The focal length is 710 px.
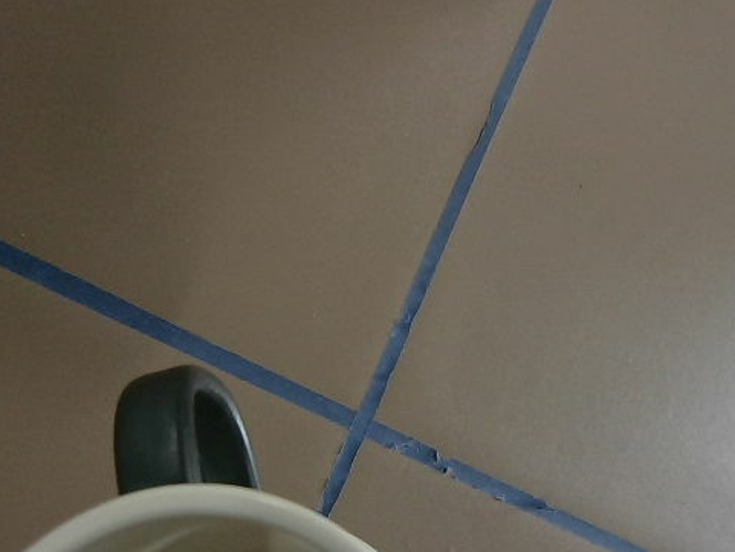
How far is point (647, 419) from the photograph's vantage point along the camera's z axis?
0.445 meters

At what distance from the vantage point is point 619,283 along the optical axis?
439 millimetres

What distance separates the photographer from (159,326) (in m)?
0.327

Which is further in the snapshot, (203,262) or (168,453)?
(203,262)

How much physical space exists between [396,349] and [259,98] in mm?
145

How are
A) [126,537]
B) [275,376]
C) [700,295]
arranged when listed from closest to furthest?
[126,537] → [275,376] → [700,295]

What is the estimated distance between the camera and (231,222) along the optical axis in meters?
0.342

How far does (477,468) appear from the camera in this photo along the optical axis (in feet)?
1.289

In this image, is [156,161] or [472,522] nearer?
[156,161]

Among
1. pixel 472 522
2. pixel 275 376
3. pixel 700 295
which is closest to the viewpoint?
pixel 275 376

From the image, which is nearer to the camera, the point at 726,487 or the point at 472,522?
the point at 472,522

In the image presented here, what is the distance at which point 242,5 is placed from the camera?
347mm

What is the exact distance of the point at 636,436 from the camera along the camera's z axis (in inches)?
17.37

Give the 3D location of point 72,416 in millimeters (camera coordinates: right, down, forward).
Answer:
(-128, 61, 311)

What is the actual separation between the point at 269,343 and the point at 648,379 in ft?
0.821

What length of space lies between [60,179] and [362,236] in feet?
0.472

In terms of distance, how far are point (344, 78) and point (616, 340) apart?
0.229 meters

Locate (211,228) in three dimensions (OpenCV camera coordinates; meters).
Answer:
(-0.073, -0.022, 0.338)

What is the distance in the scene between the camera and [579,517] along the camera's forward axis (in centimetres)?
42.1

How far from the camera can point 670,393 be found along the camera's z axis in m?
0.454

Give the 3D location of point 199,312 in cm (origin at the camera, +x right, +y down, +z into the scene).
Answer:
(-7.9, 1.7, 33.4)

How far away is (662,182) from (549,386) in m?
0.156

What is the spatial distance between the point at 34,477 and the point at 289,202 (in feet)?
0.551
